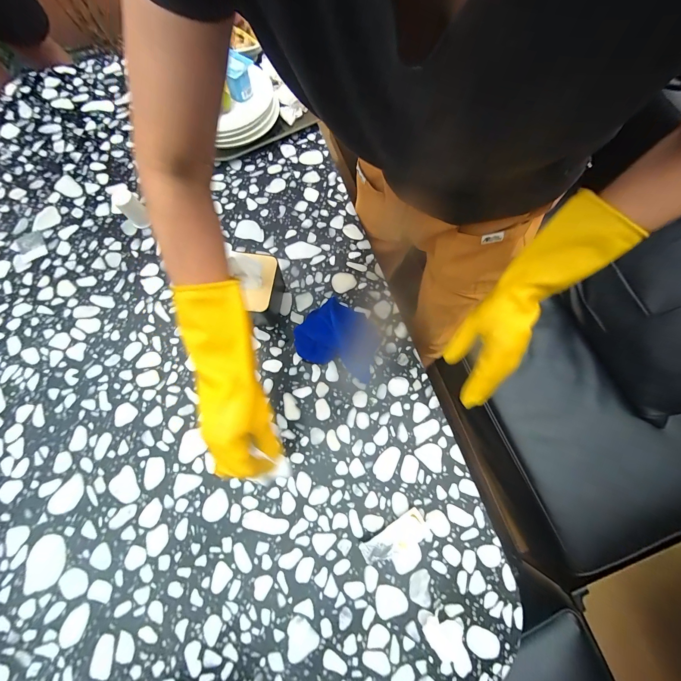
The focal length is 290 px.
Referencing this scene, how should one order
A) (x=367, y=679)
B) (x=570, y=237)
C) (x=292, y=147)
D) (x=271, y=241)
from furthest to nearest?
(x=292, y=147)
(x=271, y=241)
(x=367, y=679)
(x=570, y=237)

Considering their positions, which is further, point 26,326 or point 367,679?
point 26,326

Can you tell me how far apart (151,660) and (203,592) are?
0.336 ft

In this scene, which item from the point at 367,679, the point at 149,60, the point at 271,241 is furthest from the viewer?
the point at 271,241

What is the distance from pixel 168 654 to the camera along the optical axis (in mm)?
420

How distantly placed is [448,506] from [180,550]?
0.429 metres

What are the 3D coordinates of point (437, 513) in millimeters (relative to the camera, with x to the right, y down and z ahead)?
(156, 279, 473)

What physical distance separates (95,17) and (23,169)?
4.365 ft

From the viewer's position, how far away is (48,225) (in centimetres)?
63.1

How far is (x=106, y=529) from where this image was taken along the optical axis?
0.467 m

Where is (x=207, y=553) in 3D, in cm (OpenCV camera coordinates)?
(-20.6, 33.2, 45.7)

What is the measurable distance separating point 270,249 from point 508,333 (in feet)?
1.553

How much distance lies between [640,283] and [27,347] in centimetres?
129.6

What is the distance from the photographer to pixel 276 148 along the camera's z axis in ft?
2.249

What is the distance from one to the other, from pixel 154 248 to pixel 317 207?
13.87 inches

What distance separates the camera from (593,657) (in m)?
0.601

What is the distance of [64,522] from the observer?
18.44 inches

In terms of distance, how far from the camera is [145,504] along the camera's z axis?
1.568ft

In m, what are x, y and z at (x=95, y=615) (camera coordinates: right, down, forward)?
(-0.361, 0.406, 0.434)

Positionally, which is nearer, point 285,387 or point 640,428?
point 285,387

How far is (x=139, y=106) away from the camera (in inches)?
9.48

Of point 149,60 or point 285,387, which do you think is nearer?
point 149,60

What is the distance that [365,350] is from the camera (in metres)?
0.557
